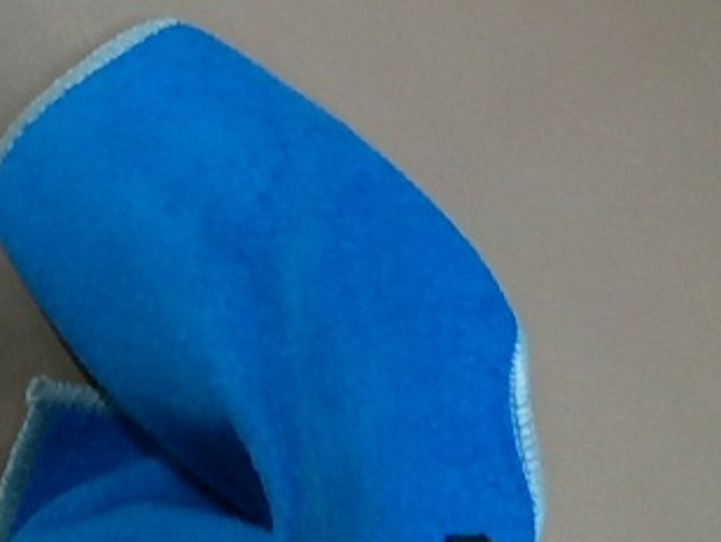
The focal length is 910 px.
Q1. Camera distance of the surface at x=596, y=405 in m?
A1. 0.272

Q2. Next: the surface at x=381, y=351 or the surface at x=628, y=323, which is closer to the camera?
A2. surface at x=381, y=351

Q3. Which is the more faraway one, the surface at x=696, y=204 or the surface at x=430, y=269?
A3. surface at x=696, y=204

Q4. Check whether the distance from the camera to the surface at x=575, y=286 is below 0.41 metres. Write 1 for yes and 0 for no.
A4. 1

